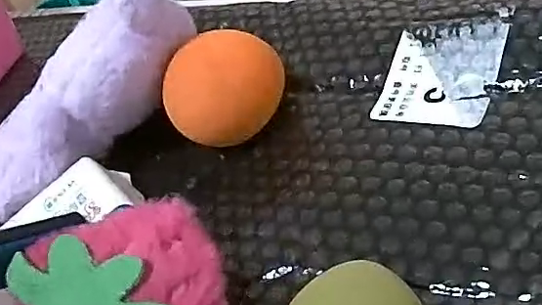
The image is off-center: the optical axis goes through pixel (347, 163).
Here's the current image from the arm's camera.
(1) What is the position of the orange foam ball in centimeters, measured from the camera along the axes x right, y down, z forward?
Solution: (-4.1, -2.7, 23.7)
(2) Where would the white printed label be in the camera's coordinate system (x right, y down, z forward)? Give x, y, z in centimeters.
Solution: (3.2, -3.1, 24.5)
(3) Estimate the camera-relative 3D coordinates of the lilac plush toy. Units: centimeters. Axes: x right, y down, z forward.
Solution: (-8.3, -2.7, 22.9)
